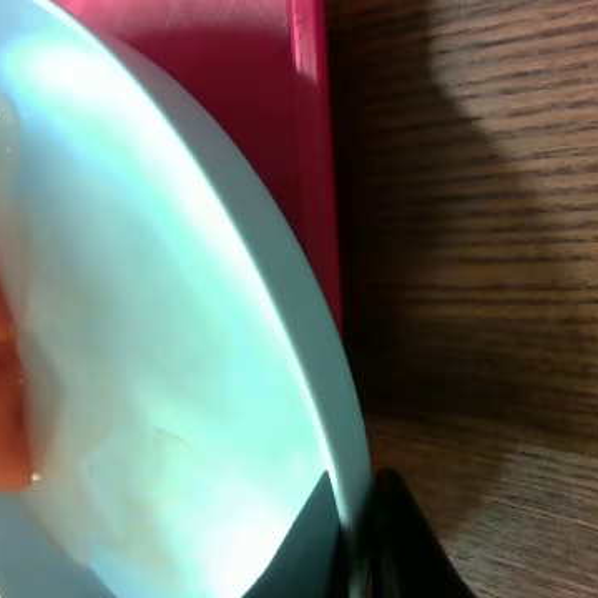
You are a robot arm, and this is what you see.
tool tip to the plate at (193, 412) along axis - 3.0cm
L/R of the plate at (193, 412) w.r.t. gripper - left
